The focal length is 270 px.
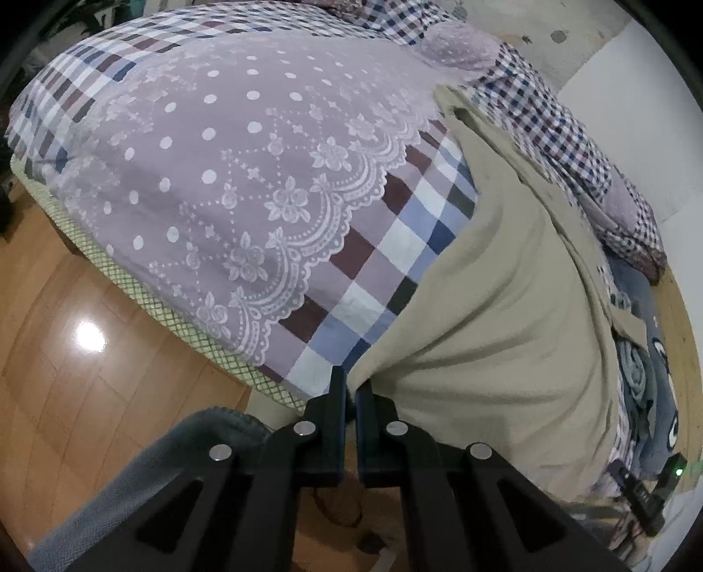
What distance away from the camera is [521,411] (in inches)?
6.10

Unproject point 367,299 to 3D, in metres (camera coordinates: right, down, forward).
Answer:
(0.013, -0.003, 0.164)

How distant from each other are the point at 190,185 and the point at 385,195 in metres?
0.136

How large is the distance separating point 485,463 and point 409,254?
14.7cm

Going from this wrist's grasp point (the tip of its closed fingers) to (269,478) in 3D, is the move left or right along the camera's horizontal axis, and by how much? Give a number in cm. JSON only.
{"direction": "left", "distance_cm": 1.9}

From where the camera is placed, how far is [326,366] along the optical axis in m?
0.150

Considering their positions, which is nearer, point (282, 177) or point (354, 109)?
point (282, 177)

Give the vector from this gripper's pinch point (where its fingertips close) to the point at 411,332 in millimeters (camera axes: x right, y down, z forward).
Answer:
(34, -20, 8)

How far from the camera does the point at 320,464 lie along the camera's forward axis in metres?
0.066

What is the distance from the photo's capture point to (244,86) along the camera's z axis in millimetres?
161

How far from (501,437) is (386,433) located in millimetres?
133

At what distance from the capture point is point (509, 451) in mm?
147

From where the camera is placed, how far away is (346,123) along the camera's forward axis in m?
0.197

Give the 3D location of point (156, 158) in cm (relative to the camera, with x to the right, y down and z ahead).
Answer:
(-12.7, -9.8, 12.8)

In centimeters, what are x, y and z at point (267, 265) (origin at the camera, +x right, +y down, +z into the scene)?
(-4.4, -2.2, 14.7)

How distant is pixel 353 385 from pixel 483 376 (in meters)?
0.097

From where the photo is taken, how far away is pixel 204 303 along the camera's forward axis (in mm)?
138

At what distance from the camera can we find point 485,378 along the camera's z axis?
6.08 inches

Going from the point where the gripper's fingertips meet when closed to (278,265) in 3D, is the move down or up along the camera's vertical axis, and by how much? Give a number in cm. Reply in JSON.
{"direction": "up", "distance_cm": 5.7}

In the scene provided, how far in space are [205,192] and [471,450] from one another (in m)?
0.180

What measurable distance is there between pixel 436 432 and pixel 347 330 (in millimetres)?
87

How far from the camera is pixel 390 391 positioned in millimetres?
145

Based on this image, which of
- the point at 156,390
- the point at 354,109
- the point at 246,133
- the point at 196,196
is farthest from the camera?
the point at 156,390

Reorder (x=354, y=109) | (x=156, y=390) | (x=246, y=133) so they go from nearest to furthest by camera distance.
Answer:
(x=246, y=133) → (x=354, y=109) → (x=156, y=390)

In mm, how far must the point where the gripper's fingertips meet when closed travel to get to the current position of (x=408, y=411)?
51

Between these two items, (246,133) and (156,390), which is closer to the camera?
(246,133)

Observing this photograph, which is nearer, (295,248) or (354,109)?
(295,248)
